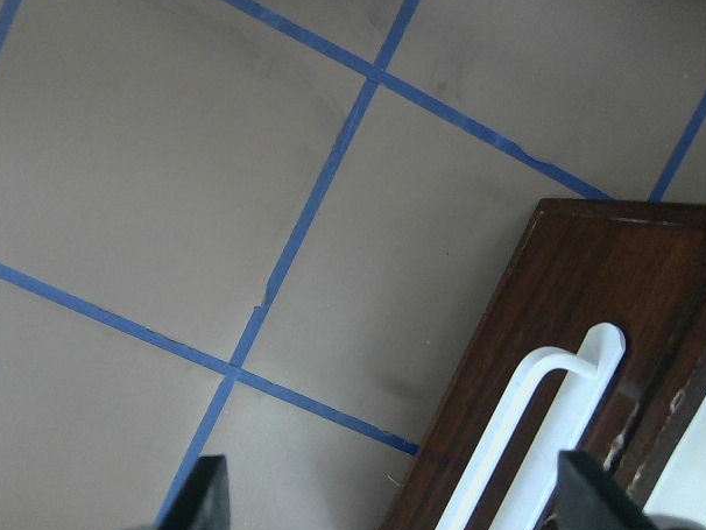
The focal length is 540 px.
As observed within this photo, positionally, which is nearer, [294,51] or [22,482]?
[294,51]

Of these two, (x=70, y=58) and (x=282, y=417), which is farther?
(x=282, y=417)

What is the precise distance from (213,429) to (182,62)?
0.271 meters

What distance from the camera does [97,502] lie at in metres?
0.413

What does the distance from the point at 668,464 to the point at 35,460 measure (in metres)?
0.416

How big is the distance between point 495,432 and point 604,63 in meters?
0.300

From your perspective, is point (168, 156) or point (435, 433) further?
point (435, 433)

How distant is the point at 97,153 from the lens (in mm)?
376

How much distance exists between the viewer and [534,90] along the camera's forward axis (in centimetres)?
40.1

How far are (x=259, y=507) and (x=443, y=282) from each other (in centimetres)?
23.0

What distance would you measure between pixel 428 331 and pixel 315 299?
0.092 meters

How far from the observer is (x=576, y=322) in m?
0.300

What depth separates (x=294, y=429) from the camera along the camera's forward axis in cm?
42.1

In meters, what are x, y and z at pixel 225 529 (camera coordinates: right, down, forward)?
(-0.034, 0.070, 0.142)

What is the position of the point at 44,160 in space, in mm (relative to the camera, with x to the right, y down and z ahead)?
(-215, -73, 373)

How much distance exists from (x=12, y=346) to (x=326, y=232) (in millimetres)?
243

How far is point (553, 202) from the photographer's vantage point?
1.281ft

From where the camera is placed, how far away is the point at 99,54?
367 mm

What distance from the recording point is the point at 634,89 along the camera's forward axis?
1.340 feet

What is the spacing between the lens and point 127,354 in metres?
0.399

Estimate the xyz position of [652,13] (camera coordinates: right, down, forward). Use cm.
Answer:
(22.5, -18.9, 40.1)
